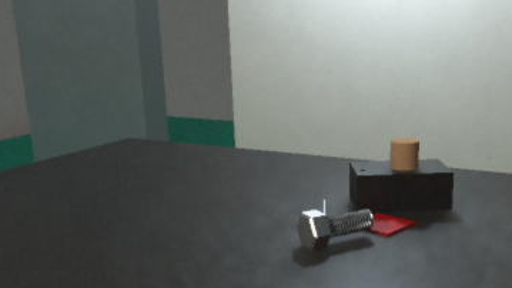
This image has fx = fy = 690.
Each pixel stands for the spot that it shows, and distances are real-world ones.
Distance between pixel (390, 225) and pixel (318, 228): 0.093 meters
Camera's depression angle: 11 degrees
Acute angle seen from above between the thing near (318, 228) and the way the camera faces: 65 degrees
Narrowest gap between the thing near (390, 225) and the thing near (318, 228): 0.007 meters
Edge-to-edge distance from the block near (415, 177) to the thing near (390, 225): 0.013 meters
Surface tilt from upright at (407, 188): 0 degrees
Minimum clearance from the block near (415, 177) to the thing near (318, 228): 0.062 meters
